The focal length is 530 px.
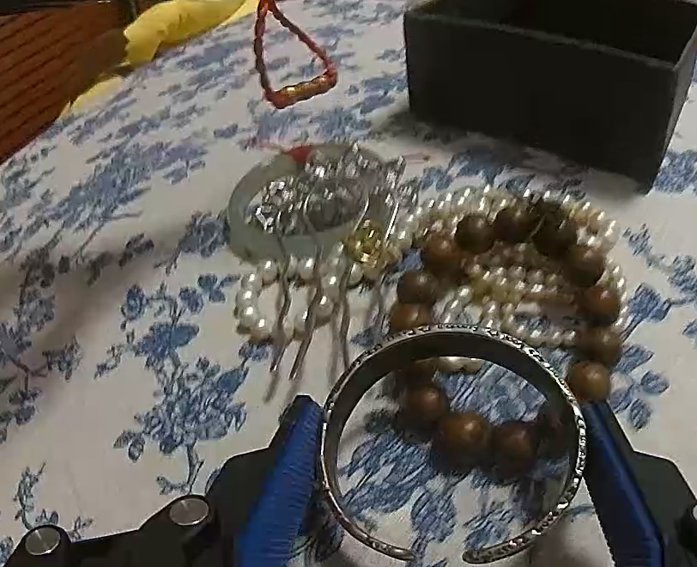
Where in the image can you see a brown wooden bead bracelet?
(506, 317)

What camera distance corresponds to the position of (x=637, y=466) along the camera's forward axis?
0.267ft

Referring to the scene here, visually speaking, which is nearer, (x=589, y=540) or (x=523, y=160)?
(x=589, y=540)

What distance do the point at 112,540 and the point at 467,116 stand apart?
226 mm

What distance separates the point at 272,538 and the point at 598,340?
0.105 metres

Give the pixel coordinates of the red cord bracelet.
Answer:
[291,64]

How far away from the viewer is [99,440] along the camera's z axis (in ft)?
0.512

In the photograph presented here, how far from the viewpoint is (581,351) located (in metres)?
0.143

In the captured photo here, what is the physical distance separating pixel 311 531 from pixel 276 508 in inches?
1.83

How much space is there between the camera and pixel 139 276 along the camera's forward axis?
209mm

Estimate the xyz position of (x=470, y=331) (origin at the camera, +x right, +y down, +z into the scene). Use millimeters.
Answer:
(29, 12, 125)

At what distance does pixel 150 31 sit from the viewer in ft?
1.953

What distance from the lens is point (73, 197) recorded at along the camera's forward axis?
268mm

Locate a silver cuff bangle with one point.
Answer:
[450, 454]

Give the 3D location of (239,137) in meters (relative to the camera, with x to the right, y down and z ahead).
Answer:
(-0.061, -0.078, 0.277)

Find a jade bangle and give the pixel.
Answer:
(300, 218)

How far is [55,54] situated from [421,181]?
2.741 feet

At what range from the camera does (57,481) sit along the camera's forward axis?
0.481ft

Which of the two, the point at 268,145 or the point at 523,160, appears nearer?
the point at 523,160

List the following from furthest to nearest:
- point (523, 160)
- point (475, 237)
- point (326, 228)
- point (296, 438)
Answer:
point (523, 160) > point (326, 228) > point (475, 237) > point (296, 438)

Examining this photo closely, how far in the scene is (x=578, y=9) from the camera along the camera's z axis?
0.268m
